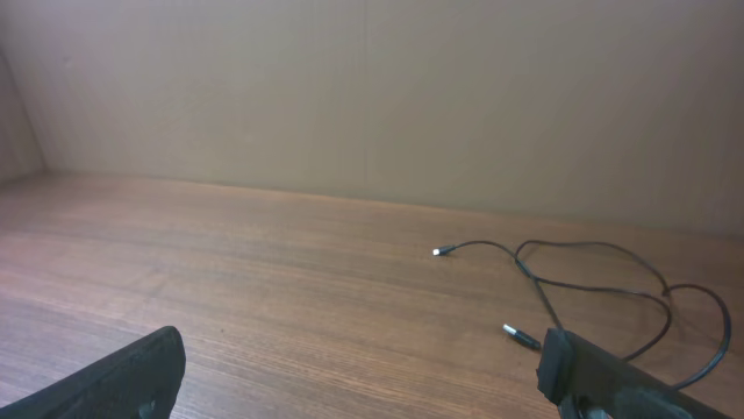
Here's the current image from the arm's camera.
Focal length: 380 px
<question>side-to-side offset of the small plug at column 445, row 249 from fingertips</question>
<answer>Around 100 mm to the right.</answer>
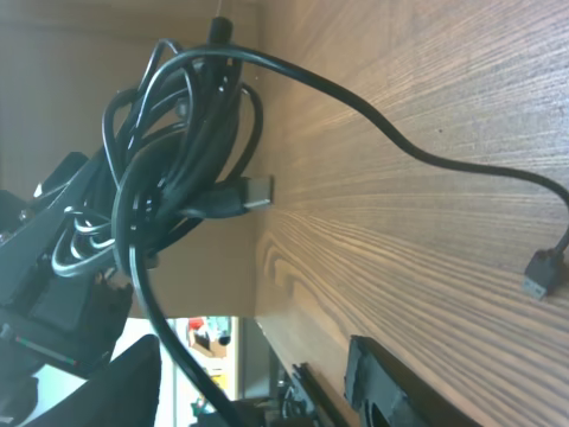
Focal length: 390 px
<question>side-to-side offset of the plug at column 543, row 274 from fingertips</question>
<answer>Around 153 mm to the right.</answer>
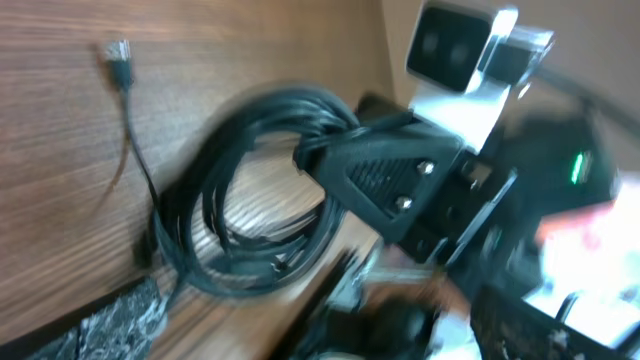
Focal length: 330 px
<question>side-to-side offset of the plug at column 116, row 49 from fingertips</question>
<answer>Around 151 mm to the left.</answer>
